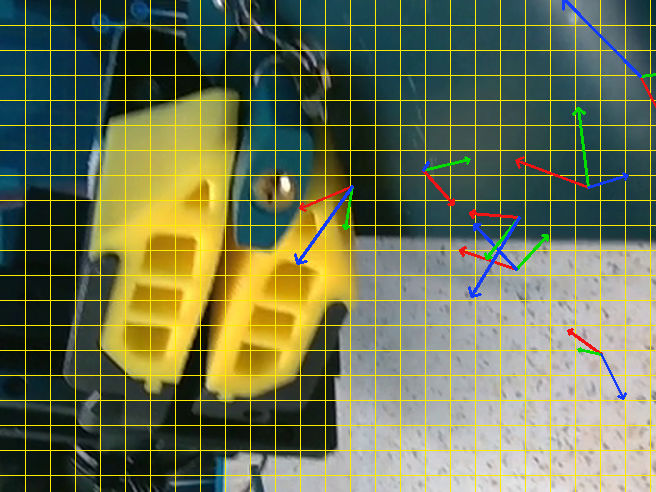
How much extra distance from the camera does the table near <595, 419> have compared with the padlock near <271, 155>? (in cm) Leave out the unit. 12.1
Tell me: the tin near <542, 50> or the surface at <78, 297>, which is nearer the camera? tin near <542, 50>
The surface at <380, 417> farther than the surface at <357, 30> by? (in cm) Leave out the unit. 27.4
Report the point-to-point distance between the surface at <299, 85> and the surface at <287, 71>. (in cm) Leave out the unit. 0.4
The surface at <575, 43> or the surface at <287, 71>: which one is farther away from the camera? surface at <287, 71>
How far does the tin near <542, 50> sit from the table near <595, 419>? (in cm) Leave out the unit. 19.4
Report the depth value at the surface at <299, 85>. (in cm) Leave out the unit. 13.1
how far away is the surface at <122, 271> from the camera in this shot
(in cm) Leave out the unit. 13.6
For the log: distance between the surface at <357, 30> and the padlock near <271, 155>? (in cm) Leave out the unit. 2.4
